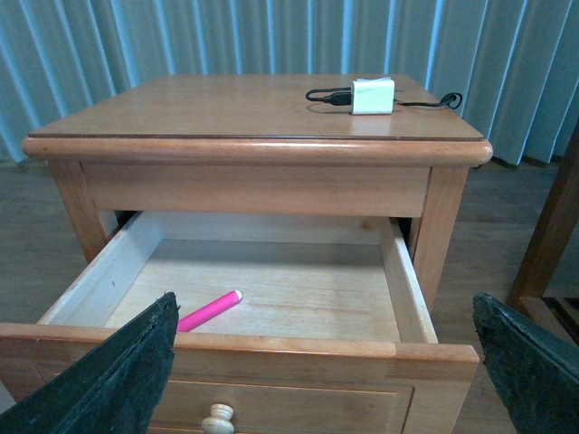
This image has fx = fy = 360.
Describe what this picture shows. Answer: A brown wooden table stands with a drawer pulled open holding a pink stick-like object, while a white block and a black cable rest on top and two dark gripper fingers reach in from the bottom corners.
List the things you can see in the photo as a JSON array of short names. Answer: ["wooden table", "open drawer", "closed drawer", "round knob", "pink stick-like object", "white block", "black cable", "curtain", "floor", "dark gripper fingers"]
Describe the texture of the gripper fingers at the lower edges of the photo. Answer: The dark gripper fingers have a ribbed texture of parallel ridges.
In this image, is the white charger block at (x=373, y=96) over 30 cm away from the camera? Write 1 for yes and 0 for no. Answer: 1
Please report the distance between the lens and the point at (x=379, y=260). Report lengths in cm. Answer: 49.0 cm
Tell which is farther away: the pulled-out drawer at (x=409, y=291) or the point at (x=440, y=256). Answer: the point at (x=440, y=256)
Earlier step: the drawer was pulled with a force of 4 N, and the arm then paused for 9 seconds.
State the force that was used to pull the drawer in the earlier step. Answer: The drawer was pulled with a force of 4 N.
